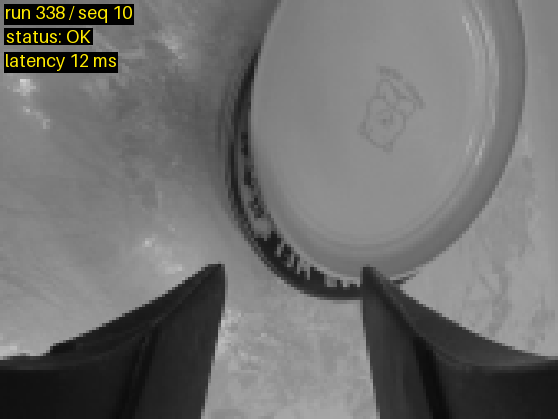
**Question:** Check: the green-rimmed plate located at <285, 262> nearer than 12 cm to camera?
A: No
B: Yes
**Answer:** A: No

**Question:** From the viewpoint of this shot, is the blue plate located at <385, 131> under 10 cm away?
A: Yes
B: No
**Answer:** B: No

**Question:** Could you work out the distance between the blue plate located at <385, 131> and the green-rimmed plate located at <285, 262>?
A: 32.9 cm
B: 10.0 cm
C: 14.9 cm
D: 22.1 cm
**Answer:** B: 10.0 cm

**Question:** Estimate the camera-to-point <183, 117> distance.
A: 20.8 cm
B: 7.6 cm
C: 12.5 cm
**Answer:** A: 20.8 cm

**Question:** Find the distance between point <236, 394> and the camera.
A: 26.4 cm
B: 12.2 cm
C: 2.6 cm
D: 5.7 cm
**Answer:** A: 26.4 cm

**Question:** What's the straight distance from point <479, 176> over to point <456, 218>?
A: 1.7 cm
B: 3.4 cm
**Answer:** B: 3.4 cm

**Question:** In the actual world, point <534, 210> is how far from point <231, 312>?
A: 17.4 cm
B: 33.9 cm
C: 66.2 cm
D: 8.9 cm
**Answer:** B: 33.9 cm

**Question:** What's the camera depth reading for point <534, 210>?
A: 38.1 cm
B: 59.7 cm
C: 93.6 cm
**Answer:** A: 38.1 cm

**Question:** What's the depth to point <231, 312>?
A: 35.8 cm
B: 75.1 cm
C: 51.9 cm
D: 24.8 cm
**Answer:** D: 24.8 cm

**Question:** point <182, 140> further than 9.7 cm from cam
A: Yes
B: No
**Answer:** A: Yes

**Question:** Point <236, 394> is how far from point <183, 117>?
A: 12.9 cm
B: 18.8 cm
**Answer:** B: 18.8 cm

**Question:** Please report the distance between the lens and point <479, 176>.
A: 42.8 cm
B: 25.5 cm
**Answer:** B: 25.5 cm

